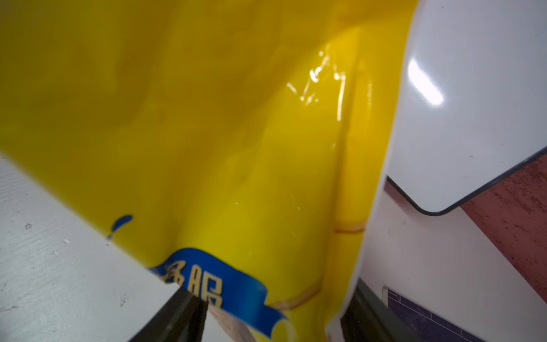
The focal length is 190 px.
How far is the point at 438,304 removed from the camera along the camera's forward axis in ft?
0.904

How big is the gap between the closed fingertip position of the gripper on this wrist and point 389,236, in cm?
28.4

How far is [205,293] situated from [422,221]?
0.408 m

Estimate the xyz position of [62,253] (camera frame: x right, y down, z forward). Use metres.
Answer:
(-0.187, 0.072, 0.172)

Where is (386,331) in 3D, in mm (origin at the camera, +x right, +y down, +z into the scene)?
(37, 49, 61)

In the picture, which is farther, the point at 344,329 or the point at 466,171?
the point at 466,171

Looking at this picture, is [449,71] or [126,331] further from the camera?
[449,71]

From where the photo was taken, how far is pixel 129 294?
174 millimetres

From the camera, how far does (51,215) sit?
182 mm

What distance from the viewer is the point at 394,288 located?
26.5 centimetres

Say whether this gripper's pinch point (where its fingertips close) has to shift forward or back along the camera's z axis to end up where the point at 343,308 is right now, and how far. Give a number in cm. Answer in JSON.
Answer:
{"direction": "back", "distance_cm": 2.0}

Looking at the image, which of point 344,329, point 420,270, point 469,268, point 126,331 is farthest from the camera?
point 469,268

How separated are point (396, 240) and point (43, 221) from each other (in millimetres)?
435

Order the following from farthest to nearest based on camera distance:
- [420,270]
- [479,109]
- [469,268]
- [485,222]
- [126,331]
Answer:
[485,222]
[469,268]
[420,270]
[479,109]
[126,331]

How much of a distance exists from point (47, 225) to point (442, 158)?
44.4 centimetres

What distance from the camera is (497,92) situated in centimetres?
21.8

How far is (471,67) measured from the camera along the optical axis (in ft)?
0.731

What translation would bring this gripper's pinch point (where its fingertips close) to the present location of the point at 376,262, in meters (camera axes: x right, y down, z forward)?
(0.152, 0.075, 0.179)

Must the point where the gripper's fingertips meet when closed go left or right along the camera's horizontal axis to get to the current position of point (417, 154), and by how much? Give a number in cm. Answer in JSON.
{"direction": "right", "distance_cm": 20.0}

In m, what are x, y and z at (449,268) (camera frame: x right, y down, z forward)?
(0.293, 0.154, 0.313)

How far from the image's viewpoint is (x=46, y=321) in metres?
0.152

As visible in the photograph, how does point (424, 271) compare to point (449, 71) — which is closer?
point (449, 71)

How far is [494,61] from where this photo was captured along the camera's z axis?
21.4 centimetres

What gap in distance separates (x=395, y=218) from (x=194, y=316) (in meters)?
0.353

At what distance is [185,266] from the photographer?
0.215ft

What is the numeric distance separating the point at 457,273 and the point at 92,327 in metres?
0.481

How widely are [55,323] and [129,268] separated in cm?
5.4
